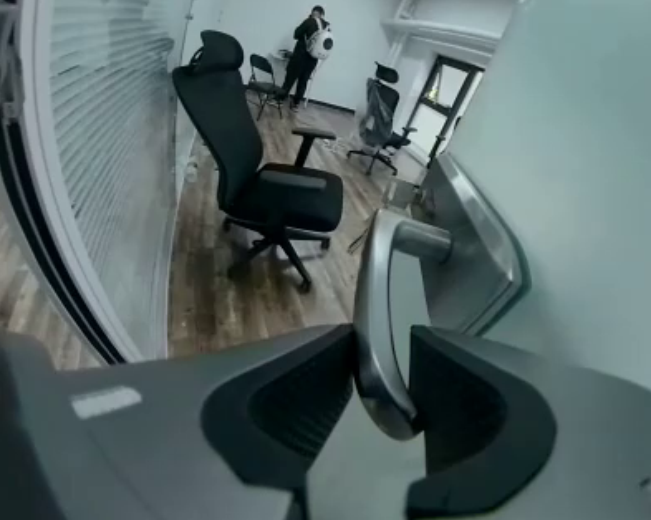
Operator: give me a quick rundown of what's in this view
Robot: A gripper is at a metal door handle on a frosted glass door, looking into a room with a wood-look floor. There are a few dark chairs inside, and someone in dark clothes with a light backpack is standing at the back. Blinds hang behind the glass on the left.
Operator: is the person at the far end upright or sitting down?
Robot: They're standing upright.
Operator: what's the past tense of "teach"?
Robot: Taught
Operator: What's the as-the-crow-flies distance from the person near (x=302, y=55) to the spot at (x=214, y=148)?
Robot: ~9.6 feet
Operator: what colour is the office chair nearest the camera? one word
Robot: Black
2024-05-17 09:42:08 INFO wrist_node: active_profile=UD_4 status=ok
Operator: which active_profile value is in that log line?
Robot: UD_4
